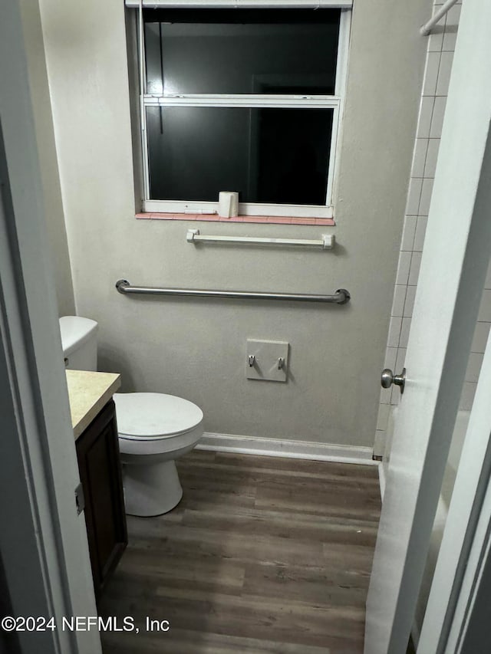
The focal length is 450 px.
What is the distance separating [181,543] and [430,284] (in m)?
1.44

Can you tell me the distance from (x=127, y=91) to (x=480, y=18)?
1.52 meters

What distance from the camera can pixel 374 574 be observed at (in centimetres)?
138

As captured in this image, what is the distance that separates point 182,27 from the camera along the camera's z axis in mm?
1870

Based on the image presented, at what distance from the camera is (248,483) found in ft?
7.02

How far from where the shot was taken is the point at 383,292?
6.59ft

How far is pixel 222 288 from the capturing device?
2098 millimetres

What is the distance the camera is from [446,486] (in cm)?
125

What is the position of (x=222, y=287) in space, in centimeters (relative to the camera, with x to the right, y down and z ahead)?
(-10, -18, 210)

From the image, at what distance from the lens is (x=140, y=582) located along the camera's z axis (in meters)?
1.63

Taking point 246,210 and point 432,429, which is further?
point 246,210

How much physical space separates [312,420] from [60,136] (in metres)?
1.76

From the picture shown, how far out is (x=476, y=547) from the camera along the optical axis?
678 mm

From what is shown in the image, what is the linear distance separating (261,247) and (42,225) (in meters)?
1.45

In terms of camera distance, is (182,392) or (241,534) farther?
(182,392)

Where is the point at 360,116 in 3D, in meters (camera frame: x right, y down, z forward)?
(0.46, -0.83, 1.79)

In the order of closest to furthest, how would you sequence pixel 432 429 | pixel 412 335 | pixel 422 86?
1. pixel 432 429
2. pixel 412 335
3. pixel 422 86

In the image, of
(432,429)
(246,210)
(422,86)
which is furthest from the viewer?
(246,210)

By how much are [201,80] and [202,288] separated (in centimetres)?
89

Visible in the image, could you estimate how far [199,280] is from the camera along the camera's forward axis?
2.10 metres

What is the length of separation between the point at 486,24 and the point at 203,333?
5.55 ft

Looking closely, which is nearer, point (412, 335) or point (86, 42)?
point (412, 335)

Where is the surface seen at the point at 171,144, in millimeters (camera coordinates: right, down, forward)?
(-332, -819, 2027)
